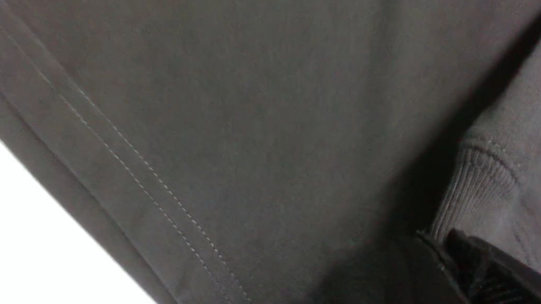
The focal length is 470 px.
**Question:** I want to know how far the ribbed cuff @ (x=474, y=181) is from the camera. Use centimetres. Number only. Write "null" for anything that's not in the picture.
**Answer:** 16.4

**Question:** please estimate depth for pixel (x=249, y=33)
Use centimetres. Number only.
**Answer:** 16.7

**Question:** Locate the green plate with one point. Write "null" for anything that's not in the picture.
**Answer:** null

